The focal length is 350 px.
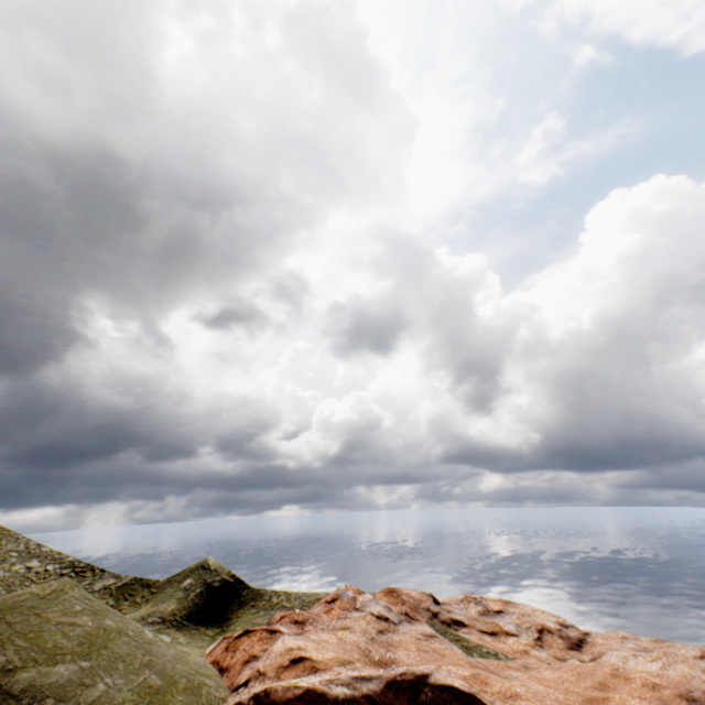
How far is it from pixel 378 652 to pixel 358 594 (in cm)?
711

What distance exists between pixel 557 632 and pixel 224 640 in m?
31.6

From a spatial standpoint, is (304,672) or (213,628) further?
(213,628)

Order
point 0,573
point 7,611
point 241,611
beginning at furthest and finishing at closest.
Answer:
point 0,573
point 241,611
point 7,611

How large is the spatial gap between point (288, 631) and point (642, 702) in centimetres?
2201

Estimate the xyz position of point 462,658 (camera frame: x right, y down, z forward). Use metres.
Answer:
(7.27, 20.28, 23.39)

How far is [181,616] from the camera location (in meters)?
29.4

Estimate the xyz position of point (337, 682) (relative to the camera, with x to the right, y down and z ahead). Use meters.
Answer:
(-0.67, 14.87, 15.88)

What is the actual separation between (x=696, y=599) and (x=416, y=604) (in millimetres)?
87411

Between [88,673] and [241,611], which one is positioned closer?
[88,673]

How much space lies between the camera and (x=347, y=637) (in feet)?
72.2

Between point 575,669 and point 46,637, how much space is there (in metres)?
33.6

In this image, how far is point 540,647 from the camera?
31.4 m

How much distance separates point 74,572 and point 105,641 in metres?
29.9

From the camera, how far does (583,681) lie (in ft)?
81.0

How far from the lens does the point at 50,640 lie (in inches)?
559

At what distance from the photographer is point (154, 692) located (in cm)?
1428

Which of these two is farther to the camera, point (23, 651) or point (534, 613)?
point (534, 613)

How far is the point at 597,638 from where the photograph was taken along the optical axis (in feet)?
114

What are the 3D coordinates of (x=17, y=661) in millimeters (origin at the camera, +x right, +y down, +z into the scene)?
(-12118, 11162, 12734)

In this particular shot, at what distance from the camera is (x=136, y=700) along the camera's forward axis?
13570mm

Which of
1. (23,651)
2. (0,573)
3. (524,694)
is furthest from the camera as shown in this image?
(0,573)

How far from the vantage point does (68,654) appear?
1388cm
